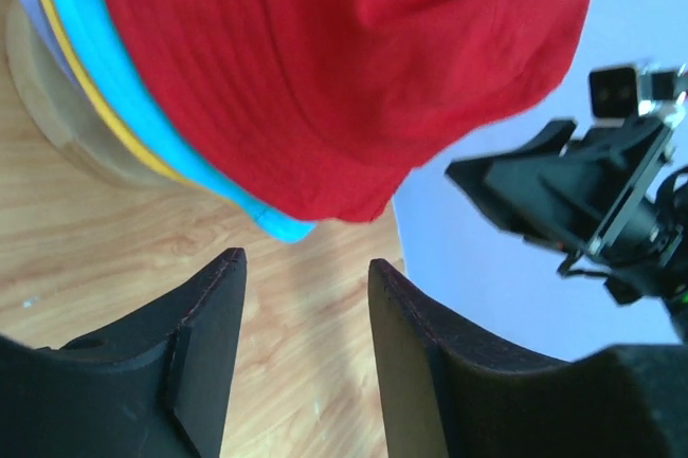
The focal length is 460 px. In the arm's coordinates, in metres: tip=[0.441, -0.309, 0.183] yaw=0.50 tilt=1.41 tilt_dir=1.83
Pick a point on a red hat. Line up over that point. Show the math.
Red hat: at (327, 60)
Spot straight below the gripper: (40, 310)
Gap right in the picture ≈ -0.009 m (measured in the arm's xy plane; from this camera angle, the point appears right of the landing spot)
Gap up in the picture ≈ 0.072 m
Picture right, in the arm's axes = (cos(yaw), sin(yaw)) = (cos(0.50), sin(0.50)) = (0.878, 0.479)
Picture up, in the arm's axes = (-sin(yaw), cos(yaw)) = (-0.479, 0.878)
Move = gap right × picture right + gap up × picture up = -0.009 × (0.878, 0.479) + 0.072 × (-0.479, 0.878) = (-0.042, 0.059) m
Target = tip + move = (0.441, -0.309) + (-0.042, 0.059) = (0.399, -0.250) m
Distance to move = √((-0.042)² + 0.059²) = 0.072 m
Lined up to begin with (within 0.02 m)? 0.072 ≥ 0.02, so no
